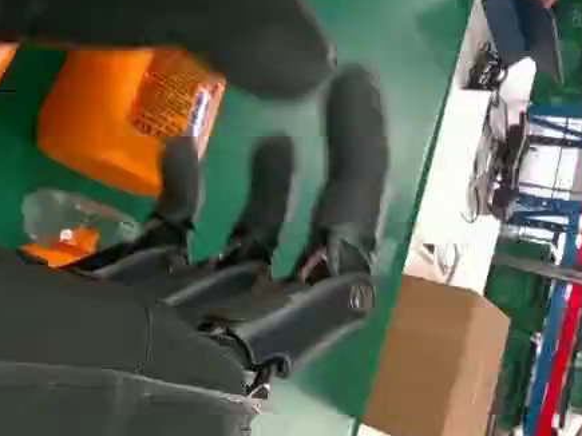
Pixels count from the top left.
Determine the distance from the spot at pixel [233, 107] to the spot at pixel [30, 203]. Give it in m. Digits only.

0.183

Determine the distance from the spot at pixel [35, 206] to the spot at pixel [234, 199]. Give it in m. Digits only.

0.183

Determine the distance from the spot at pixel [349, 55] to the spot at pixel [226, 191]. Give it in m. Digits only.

0.227

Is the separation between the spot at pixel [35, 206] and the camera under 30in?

Yes.

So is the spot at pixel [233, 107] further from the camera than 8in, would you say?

Yes.

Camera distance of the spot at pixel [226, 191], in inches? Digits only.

18.5

